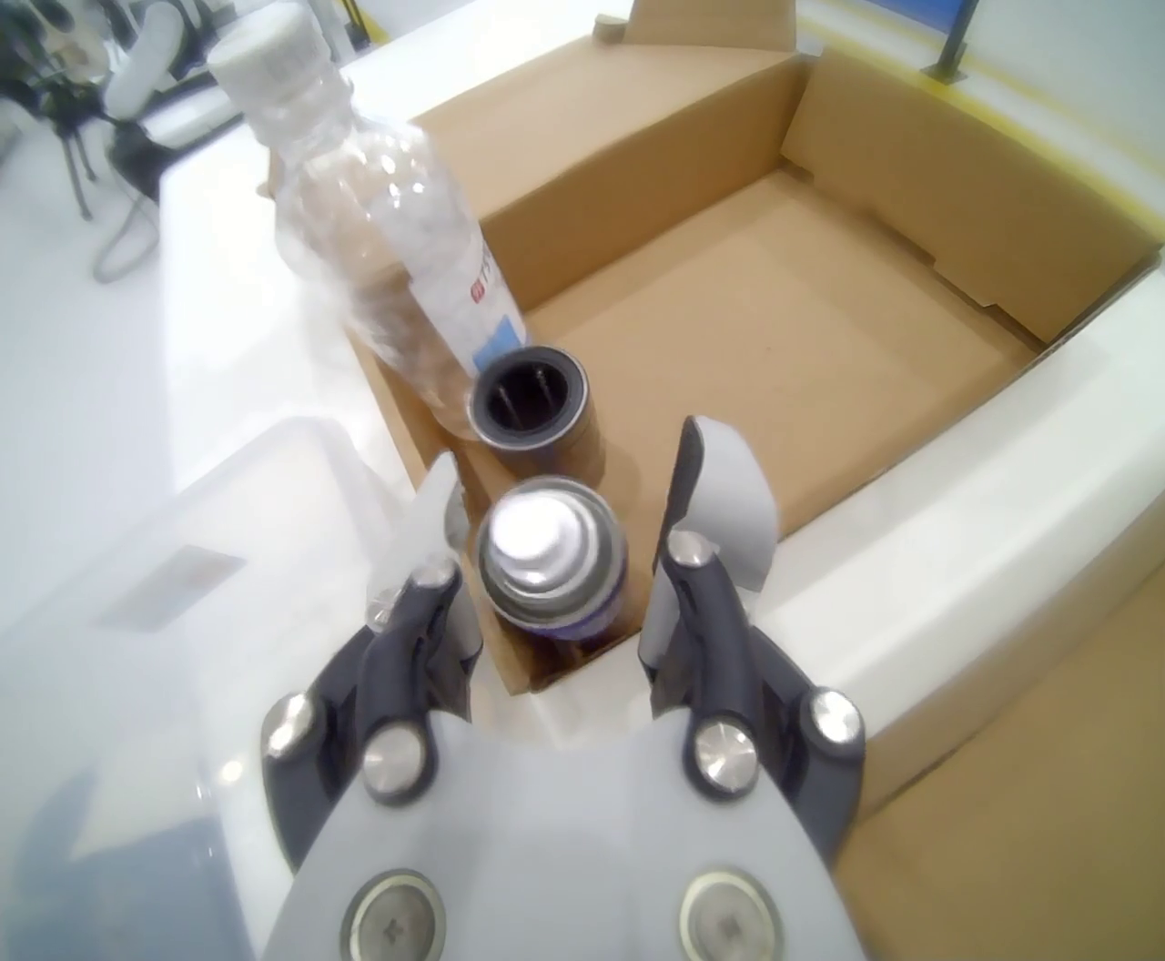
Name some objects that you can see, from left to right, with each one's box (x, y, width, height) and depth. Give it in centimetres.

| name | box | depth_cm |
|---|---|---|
| clear plastic bottle | [208, 0, 319, 438] | 12.5 |
| open cardboard box | [358, 0, 802, 637] | 25.5 |
| black cylindrical container | [470, 345, 135, 141] | 19.1 |
| silver spray can | [476, 476, 151, 167] | 10.8 |

